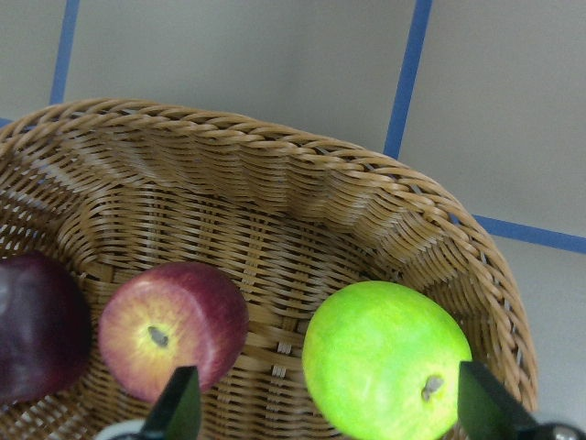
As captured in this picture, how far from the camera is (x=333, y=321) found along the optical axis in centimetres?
20.7

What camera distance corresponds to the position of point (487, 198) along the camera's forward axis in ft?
0.857

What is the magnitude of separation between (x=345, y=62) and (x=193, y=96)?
10.3 cm

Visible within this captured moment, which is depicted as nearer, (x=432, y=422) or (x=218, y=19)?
(x=432, y=422)

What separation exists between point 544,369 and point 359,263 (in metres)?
0.130

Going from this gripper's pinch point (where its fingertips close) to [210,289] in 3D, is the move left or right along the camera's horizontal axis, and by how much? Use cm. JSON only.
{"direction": "left", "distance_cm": 5.7}

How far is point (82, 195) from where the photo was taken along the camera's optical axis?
11.01 inches

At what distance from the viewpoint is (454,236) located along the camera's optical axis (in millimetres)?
200

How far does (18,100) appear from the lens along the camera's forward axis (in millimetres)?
302

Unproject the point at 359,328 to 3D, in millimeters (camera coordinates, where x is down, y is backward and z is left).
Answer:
(50, -197, -30)

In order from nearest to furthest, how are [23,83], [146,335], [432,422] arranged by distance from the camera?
[432,422] → [146,335] → [23,83]

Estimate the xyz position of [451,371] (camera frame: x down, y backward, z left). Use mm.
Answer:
(68, -192, -71)

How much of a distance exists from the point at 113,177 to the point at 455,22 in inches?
9.25

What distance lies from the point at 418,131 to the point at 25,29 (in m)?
0.283

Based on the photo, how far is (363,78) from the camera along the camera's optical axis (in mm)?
271

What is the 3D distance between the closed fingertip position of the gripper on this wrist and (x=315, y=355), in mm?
48

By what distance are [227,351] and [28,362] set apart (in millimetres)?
110

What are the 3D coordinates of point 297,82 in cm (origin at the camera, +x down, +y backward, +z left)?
(-8.9, -27.6, -0.1)

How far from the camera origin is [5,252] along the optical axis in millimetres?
271

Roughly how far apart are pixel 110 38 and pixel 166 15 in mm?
43

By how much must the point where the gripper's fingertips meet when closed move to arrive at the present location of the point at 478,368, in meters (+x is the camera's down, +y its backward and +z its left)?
(-0.010, 0.024, -0.047)

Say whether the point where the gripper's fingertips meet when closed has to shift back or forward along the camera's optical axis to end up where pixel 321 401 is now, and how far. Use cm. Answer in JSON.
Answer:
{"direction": "forward", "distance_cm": 4.3}

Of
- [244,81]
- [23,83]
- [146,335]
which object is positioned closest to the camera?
[146,335]

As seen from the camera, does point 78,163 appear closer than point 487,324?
No

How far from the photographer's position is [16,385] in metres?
0.231

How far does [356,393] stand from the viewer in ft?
0.622
